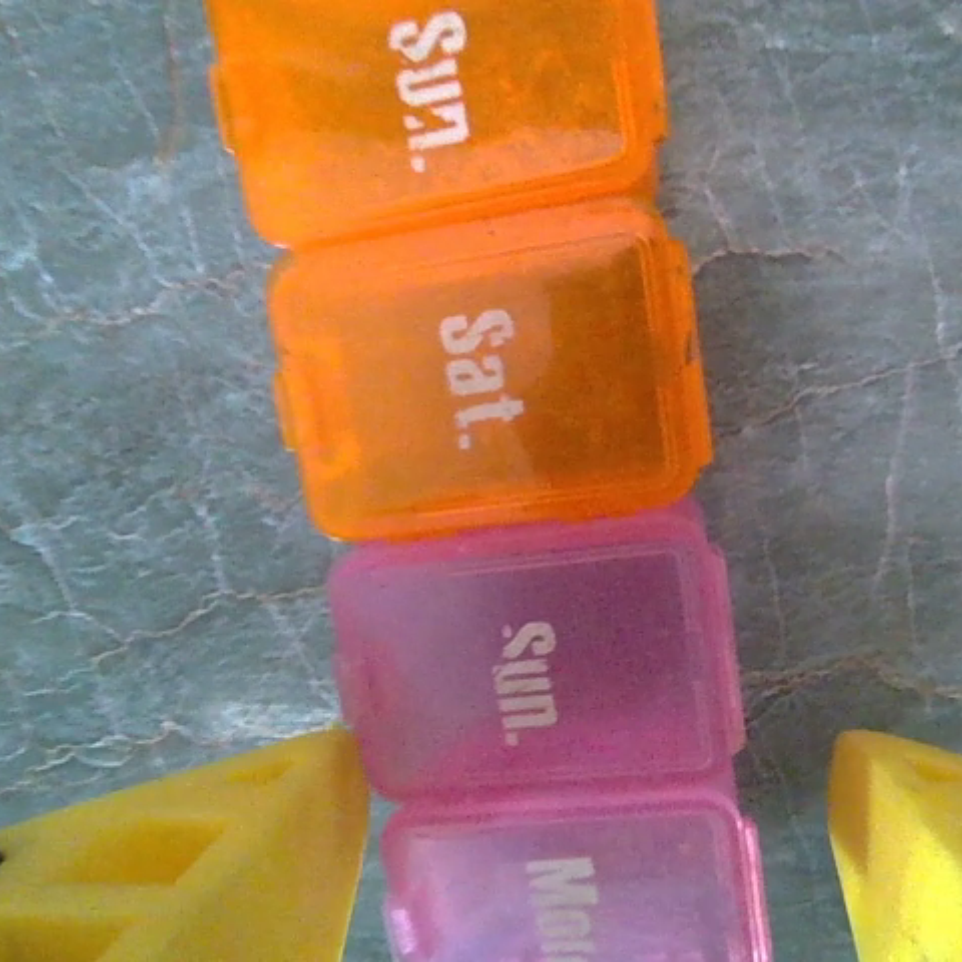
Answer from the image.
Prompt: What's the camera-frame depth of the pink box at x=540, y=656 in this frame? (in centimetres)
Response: About 7 cm.

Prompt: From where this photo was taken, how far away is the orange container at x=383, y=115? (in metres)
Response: About 0.07 m from the camera.

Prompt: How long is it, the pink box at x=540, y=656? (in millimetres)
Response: It's about 39 mm long.

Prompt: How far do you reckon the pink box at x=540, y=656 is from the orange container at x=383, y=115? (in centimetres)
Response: roughly 5 cm

